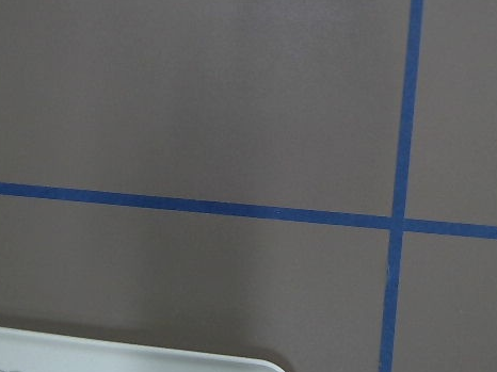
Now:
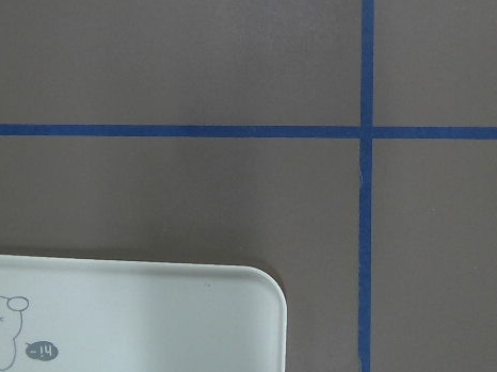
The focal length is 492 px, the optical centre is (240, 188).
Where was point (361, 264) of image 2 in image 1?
[382, 365]
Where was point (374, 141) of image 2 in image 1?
[405, 234]
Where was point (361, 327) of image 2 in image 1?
out of view
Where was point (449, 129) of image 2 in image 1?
[485, 228]
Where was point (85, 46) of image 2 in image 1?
[103, 106]
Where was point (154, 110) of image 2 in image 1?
[172, 182]
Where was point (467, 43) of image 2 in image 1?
out of view
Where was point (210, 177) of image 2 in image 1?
[228, 259]
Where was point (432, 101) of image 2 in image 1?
[469, 197]
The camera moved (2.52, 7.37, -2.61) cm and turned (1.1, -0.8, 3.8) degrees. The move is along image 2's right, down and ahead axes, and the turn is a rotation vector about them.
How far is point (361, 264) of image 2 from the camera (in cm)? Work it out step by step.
Match in image 1: (382, 365)
Lens distortion: small
Corrected for the turn = (382, 365) rotated by (-1.1, 0.8, -3.8) degrees = (402, 366)
Parallax in y = 366 - 264 = 102 px
Pixels from centre = 366 - 188 = 178 px
Depth = (focal length × move down - pixels from centre × move ahead) / parallax = (492 × 7.37 - 178 × (-2.61)) / 102 = (3626.04 - (-464.58)) / 102 = 4090.62 / 102 = 40.1 cm
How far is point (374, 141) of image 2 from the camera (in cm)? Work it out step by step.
Match in image 1: (405, 234)
Lens distortion: small
Corrected for the turn = (405, 234) rotated by (-1.1, 0.8, -3.8) degrees = (416, 232)
Parallax in y = 232 - 141 = 91 px
Pixels from centre = 232 - 188 = 44 px
Depth = (focal length × move down - pixels from centre × move ahead) / parallax = (492 × 7.37 - 44 × (-2.61)) / 91 = (3626.04 - (-114.84)) / 91 = 3740.88 / 91 = 41.1 cm
